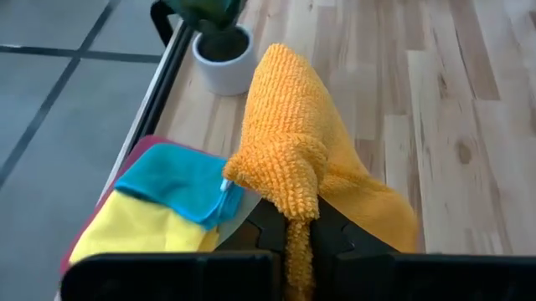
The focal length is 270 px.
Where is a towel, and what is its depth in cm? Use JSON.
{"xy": [295, 162], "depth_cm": 9.0}
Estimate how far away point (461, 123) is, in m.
0.41
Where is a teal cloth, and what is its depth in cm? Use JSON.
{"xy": [173, 178], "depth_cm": 33.7}
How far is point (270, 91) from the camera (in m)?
0.11
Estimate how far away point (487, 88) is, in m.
0.44
